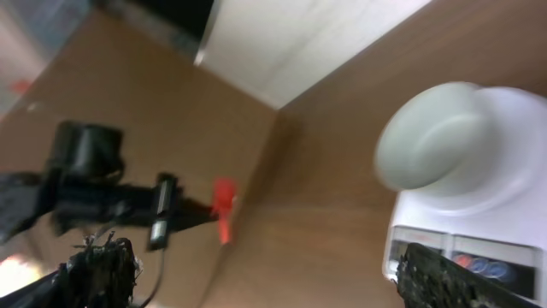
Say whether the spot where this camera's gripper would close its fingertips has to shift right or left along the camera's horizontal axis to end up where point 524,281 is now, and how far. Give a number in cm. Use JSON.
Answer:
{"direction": "right", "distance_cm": 19.5}

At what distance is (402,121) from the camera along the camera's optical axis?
327mm

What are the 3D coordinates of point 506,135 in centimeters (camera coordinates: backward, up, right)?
(-25.0, 1.6, 21.4)

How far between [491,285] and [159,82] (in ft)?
3.478

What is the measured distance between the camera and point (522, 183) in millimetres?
228

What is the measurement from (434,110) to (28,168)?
102.0 cm

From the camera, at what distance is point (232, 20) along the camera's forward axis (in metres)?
0.794

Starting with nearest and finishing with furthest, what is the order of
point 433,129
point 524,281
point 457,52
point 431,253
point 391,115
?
point 431,253 → point 524,281 → point 433,129 → point 457,52 → point 391,115

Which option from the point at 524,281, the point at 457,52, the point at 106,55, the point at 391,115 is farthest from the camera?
the point at 106,55

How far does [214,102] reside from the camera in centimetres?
106.1

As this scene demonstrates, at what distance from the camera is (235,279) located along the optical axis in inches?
29.62

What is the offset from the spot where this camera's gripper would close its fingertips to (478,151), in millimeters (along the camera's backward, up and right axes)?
(-135, 37, 173)

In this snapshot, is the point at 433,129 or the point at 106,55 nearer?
the point at 433,129

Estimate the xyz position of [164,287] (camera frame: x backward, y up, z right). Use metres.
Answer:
(-0.898, -0.438, -0.348)

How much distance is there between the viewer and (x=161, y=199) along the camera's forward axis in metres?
0.360

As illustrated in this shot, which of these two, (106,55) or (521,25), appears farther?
(106,55)

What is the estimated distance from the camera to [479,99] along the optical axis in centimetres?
24.1

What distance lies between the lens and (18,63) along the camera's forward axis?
1092mm

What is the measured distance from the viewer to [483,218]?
0.252 m

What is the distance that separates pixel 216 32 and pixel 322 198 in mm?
624

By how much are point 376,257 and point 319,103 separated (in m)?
0.508

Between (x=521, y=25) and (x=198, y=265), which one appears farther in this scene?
(x=198, y=265)

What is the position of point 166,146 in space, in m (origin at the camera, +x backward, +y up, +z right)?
(-0.965, 0.023, -0.365)

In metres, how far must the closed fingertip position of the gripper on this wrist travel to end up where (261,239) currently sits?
0.652

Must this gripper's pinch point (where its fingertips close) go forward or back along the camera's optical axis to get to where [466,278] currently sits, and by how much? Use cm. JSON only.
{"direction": "back", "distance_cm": 2.6}

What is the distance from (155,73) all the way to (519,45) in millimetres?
974

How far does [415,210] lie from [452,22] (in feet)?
1.092
